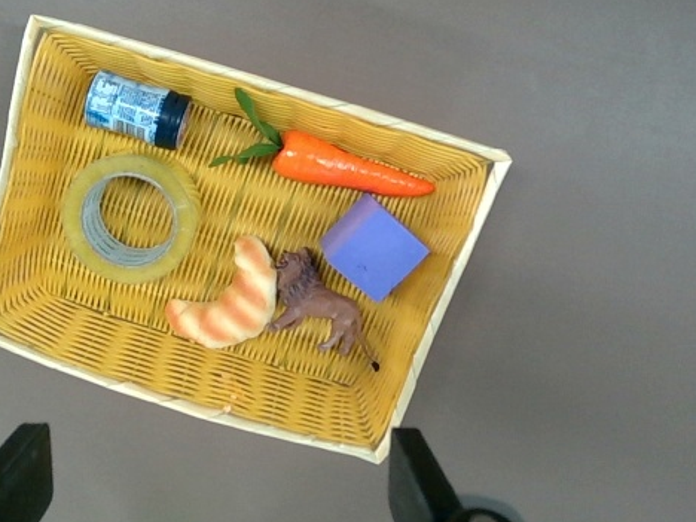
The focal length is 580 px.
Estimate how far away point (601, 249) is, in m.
0.526
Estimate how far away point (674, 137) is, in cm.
50.3
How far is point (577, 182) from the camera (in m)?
0.514
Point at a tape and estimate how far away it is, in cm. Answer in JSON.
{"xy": [109, 258], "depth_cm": 50.0}
